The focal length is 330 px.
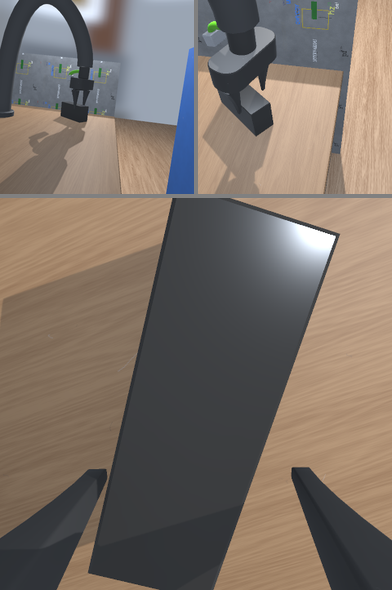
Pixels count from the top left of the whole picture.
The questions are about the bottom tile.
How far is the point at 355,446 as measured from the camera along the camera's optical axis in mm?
170

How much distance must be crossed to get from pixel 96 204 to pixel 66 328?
0.186 ft

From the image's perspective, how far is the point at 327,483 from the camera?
17.6 centimetres

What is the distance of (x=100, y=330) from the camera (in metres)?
0.163

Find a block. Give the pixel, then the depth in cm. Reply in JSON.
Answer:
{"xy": [206, 387], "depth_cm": 9.8}

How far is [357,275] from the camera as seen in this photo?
0.484 feet

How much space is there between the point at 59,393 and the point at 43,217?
0.080m

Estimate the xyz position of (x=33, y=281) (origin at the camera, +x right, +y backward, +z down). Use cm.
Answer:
(-7.4, -15.9, -5.1)

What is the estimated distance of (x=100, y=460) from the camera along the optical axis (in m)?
0.181

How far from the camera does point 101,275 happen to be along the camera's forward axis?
156mm

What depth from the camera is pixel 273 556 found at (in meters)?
0.191

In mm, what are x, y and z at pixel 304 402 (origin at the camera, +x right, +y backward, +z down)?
(55, -165, 4)

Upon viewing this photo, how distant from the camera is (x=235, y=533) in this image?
0.618ft

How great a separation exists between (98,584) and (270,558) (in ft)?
0.338
